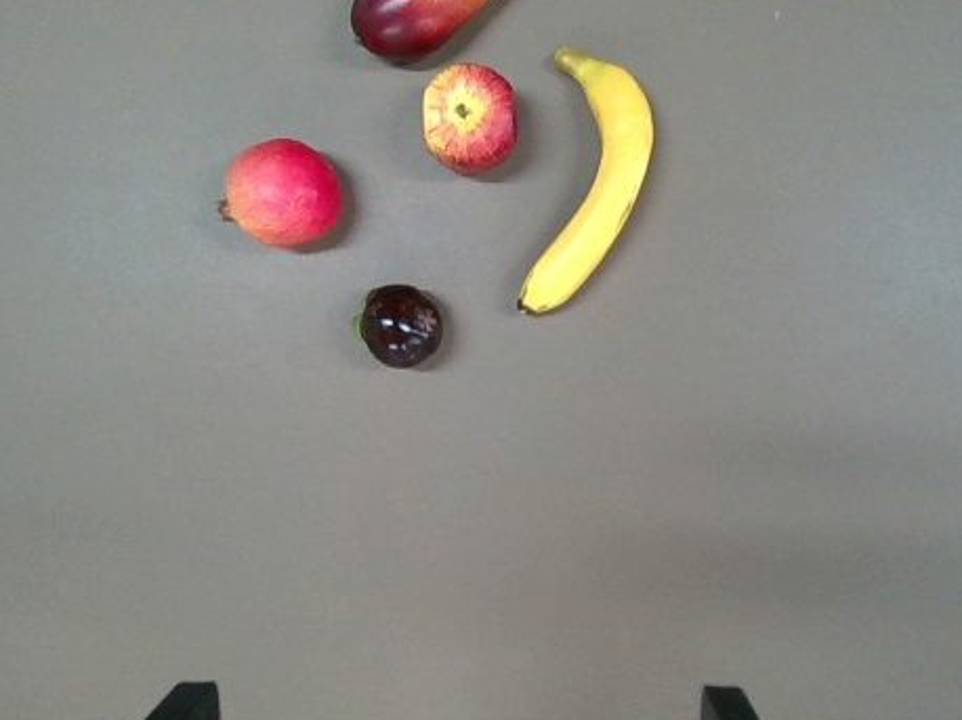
1. In Hebrew reading order, which of the apple or the banana would be read first?
A: the apple
B: the banana
B: the banana
2. Wedging a spacer between the apple and the banana, should it be placed just left or right of the banana in the image?
A: right
B: left
B: left
